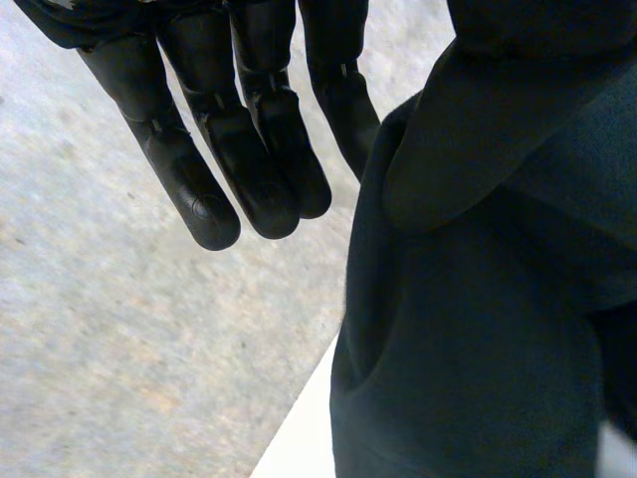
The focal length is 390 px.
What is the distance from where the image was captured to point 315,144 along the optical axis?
0.551m

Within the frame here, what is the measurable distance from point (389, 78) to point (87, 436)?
0.620m

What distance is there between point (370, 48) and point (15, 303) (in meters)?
0.572

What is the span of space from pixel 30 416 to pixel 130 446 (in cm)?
10.9

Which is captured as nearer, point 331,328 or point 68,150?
point 68,150

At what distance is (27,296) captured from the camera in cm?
42.4

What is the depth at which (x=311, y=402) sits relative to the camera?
1.558 feet

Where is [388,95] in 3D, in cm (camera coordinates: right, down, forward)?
(10.6, -22.6, 59.7)

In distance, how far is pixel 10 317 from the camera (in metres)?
0.417

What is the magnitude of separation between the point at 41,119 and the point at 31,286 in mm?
190

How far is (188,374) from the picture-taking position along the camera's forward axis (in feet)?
1.547

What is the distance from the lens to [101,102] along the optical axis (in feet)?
1.524

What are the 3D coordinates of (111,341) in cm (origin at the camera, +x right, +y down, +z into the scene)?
(-23.9, 11.4, 44.7)

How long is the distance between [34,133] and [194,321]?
0.281 metres

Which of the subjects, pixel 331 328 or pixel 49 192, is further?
pixel 331 328

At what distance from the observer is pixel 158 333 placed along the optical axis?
46.4 centimetres

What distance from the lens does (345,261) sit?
0.552 m

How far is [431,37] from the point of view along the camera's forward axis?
633 mm

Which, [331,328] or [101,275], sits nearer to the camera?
[101,275]

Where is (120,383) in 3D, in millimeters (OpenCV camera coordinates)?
(-229, 163, 447)
